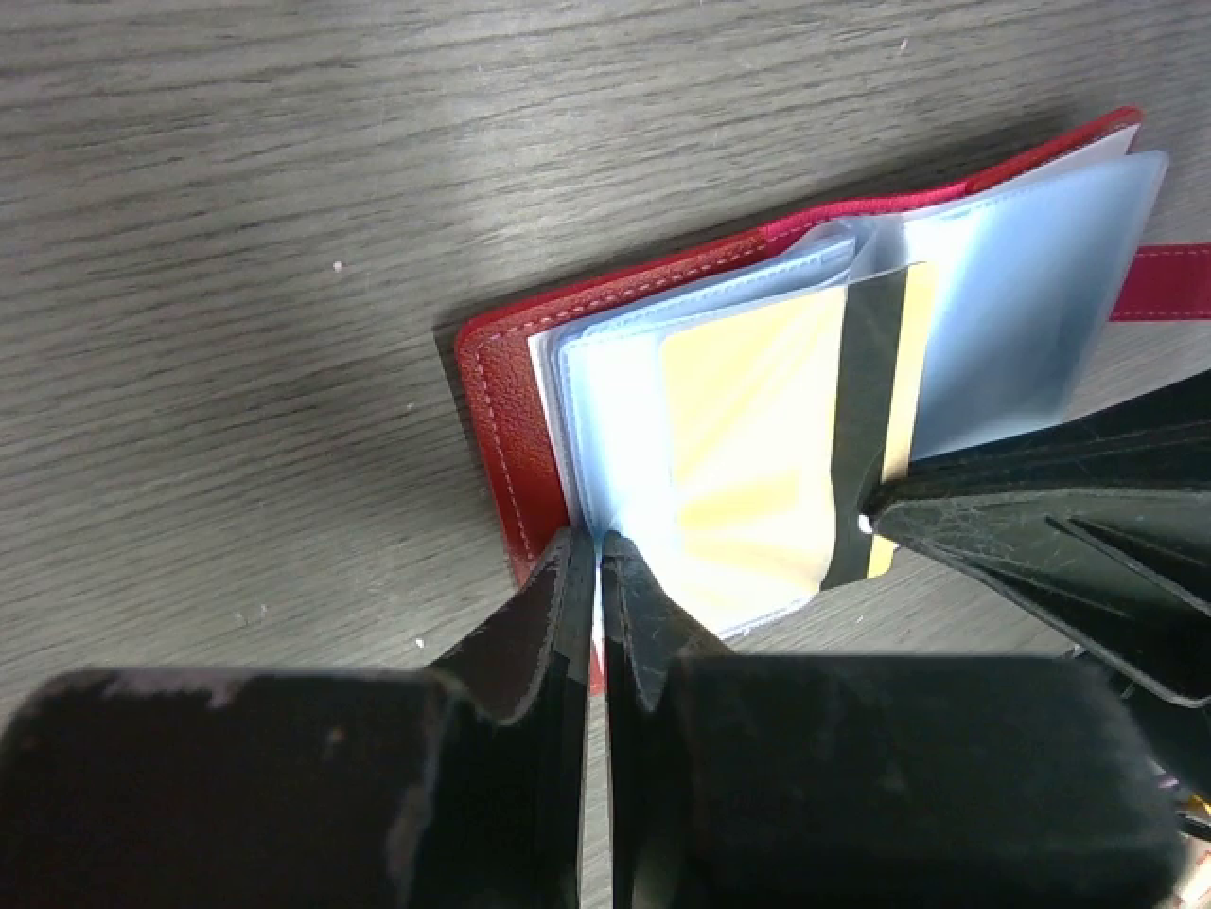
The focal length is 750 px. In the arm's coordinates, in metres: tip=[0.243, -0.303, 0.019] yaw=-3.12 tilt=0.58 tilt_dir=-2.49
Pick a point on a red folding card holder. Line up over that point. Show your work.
Red folding card holder: pixel (1166, 285)
Going straight down, the gripper lands at: (575, 532)
Offset right in the picture ~ 0.146 m
Offset up in the picture ~ 0.038 m
Picture right, in the arm's axes = (cos(yaw), sin(yaw)) = (cos(-3.12), sin(-3.12)) = (-1.000, -0.022)
Picture up, in the arm's axes = (-sin(yaw), cos(yaw)) = (0.022, -1.000)
Move = offset right * picture right + offset up * picture up = 0.146 * (-1.000, -0.022) + 0.038 * (0.022, -1.000) = (-0.145, -0.041) m
Target = tip + move = (0.243, -0.303) + (-0.145, -0.041) = (0.098, -0.344) m
Distance to move = sqrt((-0.145)**2 + (-0.041)**2) = 0.151 m
Lined up already (within 0.02 m)? 0.151 >= 0.02, so no
